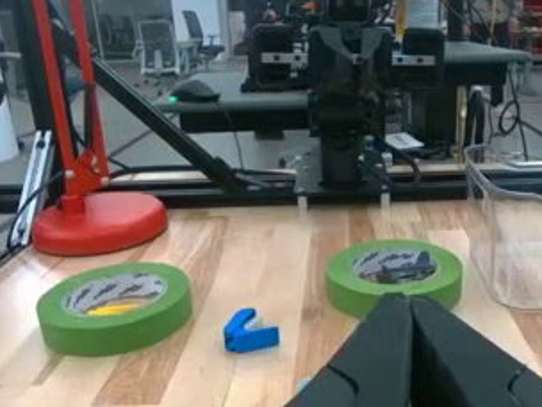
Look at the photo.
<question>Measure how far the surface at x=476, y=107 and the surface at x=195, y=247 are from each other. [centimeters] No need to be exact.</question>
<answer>94 cm</answer>
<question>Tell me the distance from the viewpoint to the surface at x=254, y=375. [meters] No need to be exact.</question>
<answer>0.42 m</answer>
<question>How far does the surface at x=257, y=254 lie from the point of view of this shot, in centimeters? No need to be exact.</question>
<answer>63 cm</answer>
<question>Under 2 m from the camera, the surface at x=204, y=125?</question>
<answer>yes</answer>
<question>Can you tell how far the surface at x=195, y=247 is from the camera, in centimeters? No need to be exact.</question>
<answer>66 cm</answer>
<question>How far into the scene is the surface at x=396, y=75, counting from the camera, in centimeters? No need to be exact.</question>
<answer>58 cm</answer>
